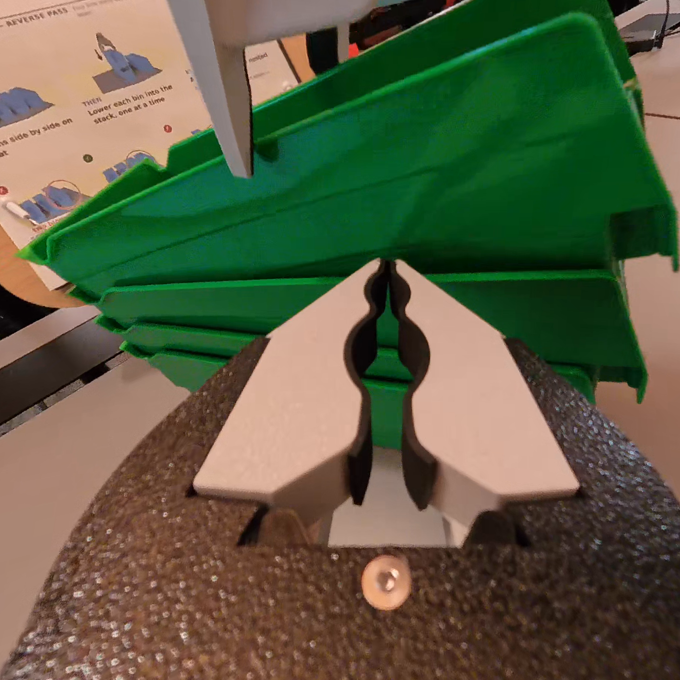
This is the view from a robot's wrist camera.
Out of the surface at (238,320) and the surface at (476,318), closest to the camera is the surface at (476,318).
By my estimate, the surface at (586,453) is 67 mm from the camera.
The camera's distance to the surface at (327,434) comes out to 76 mm.
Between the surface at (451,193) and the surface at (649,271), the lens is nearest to the surface at (451,193).
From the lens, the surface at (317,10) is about 100 mm away.
